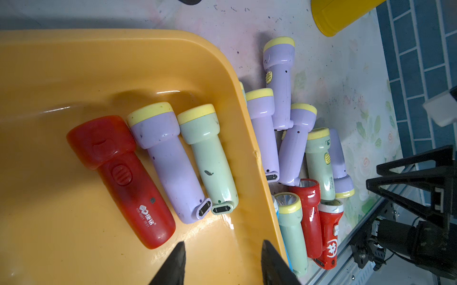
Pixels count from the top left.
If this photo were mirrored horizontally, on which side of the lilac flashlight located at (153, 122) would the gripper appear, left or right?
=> Left.
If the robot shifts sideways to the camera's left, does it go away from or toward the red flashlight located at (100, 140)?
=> Toward.
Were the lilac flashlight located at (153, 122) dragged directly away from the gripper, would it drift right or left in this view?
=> Left.
